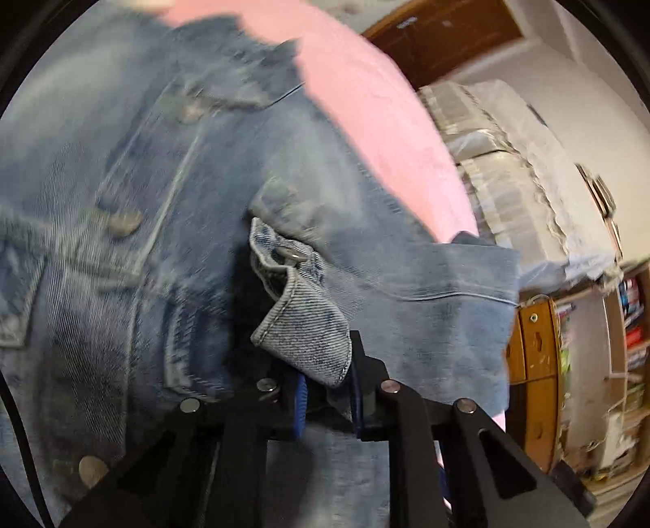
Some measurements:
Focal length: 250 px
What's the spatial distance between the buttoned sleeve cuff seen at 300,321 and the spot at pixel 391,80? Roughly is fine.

The vector from the buttoned sleeve cuff seen at 300,321 to the spot at pixel 391,80 has a length of 84 centimeters.

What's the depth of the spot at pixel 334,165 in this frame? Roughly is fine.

The depth at the spot at pixel 334,165 is 18 centimeters.

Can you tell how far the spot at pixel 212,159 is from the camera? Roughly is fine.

Judging by eye, the spot at pixel 212,159 is 12 centimeters from the camera.

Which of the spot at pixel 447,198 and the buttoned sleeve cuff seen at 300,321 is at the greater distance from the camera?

Comparing how far the spot at pixel 447,198 and the buttoned sleeve cuff seen at 300,321 are from the camera, the farther is the spot at pixel 447,198.

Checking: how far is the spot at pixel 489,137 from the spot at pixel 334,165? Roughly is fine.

The vector from the spot at pixel 489,137 to the spot at pixel 334,165 has a length of 137 centimeters.

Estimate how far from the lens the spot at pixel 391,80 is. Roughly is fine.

The spot at pixel 391,80 has a depth from the camera of 59 centimeters.

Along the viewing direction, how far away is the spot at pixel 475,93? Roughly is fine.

Looking through the camera, the spot at pixel 475,93 is about 111 centimeters away.

